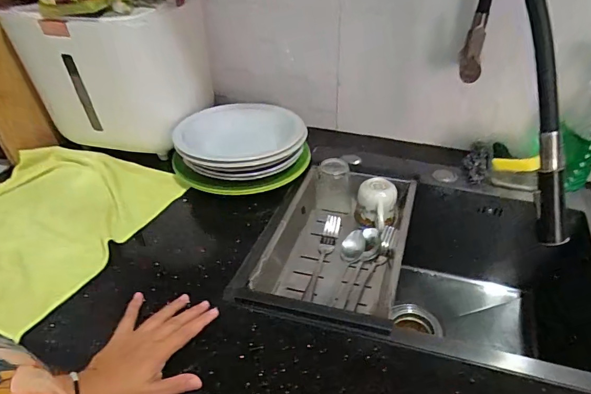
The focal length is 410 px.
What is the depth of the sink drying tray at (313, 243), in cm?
64.2
